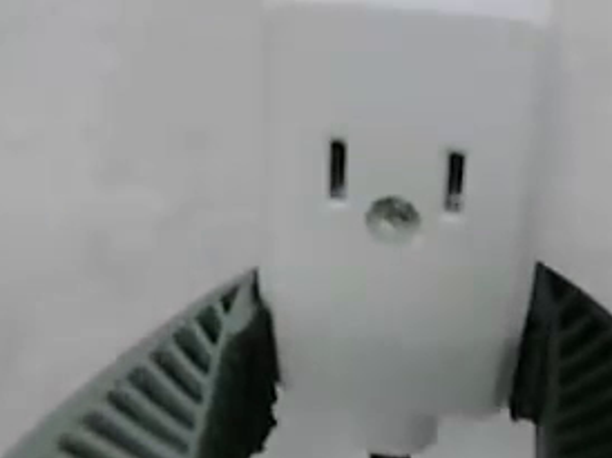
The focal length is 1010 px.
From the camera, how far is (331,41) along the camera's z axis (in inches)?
4.03

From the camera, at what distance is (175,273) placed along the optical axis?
147mm

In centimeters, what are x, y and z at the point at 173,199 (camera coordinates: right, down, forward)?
(-1.8, -0.4, 14.0)

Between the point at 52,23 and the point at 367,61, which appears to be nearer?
the point at 367,61

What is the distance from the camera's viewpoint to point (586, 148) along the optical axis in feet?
0.439

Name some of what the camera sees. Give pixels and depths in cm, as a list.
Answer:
- white socket (407, 99): 10.4 cm

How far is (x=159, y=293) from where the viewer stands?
0.149 metres

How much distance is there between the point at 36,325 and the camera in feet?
0.503

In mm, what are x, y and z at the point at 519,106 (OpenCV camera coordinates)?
(22, -13, 103)

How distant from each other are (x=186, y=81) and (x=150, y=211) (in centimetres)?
2.1

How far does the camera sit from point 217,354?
4.39 inches

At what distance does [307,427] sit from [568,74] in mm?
71

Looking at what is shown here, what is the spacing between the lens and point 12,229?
14.4 cm

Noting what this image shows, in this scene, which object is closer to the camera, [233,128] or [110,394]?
[110,394]

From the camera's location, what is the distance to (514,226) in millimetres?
109

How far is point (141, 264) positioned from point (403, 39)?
6.1 centimetres

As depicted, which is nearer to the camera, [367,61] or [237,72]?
[367,61]
